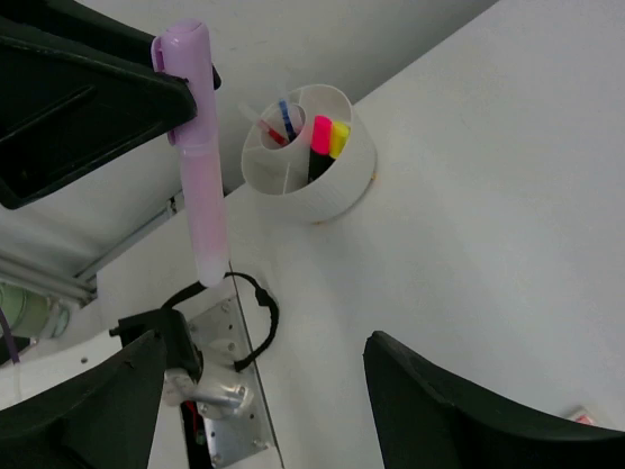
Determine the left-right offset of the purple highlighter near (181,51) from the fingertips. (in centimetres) 2.9 left
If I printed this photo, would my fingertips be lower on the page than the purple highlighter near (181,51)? yes
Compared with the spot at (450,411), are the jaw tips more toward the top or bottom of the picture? top
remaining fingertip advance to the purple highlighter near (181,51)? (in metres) 0.079
